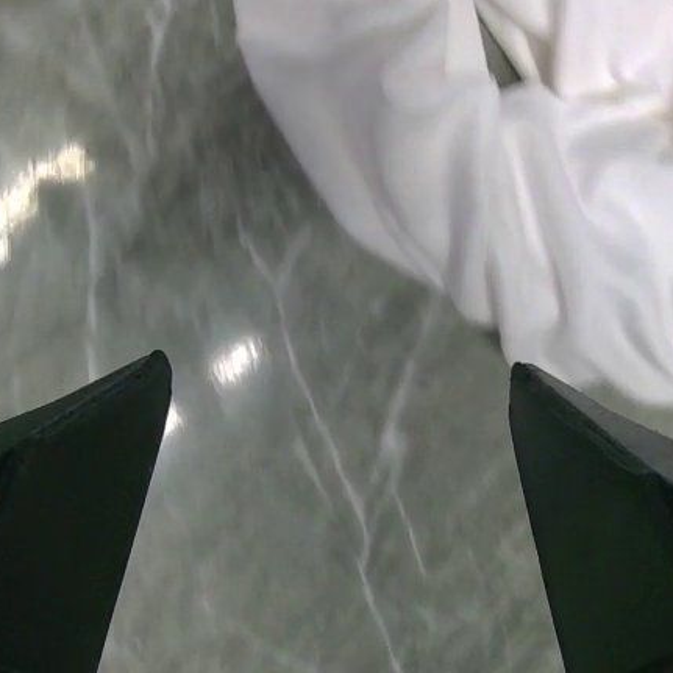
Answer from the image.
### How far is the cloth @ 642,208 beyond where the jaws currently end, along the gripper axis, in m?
Approximately 0.098 metres

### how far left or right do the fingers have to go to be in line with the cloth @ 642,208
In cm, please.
11.3 centimetres to the right

